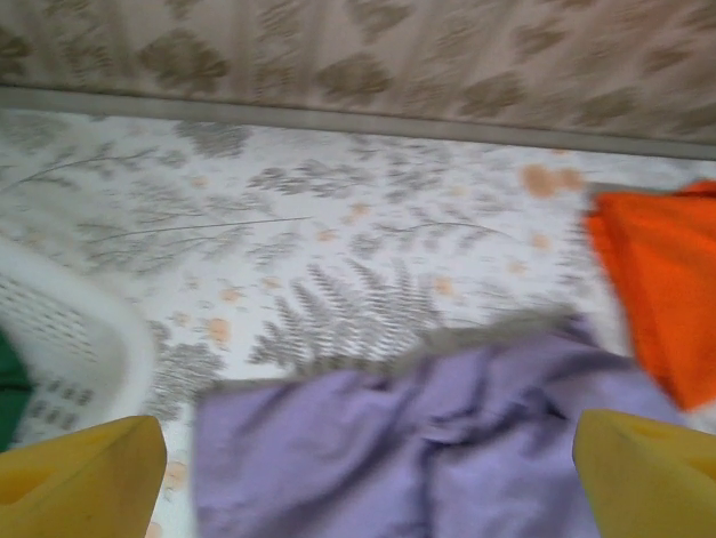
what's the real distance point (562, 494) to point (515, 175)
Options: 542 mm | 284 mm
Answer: 284 mm
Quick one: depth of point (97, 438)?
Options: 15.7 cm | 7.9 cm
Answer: 7.9 cm
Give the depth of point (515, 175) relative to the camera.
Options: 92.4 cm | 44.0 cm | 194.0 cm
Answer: 44.0 cm
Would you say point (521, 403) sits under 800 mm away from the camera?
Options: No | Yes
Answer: Yes
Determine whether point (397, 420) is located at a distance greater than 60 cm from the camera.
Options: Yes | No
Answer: No
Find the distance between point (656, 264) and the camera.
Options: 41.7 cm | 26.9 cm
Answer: 41.7 cm
